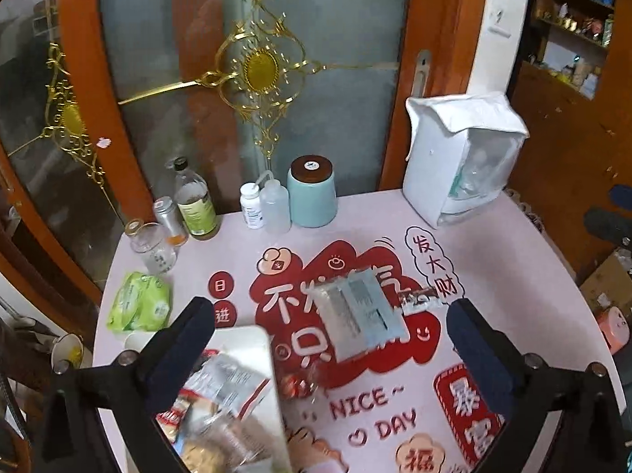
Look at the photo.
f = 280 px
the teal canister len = 160 mm
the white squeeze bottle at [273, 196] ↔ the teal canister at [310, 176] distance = 84 mm
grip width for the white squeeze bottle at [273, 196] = 57 mm
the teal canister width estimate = 94 mm
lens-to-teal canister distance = 547 mm
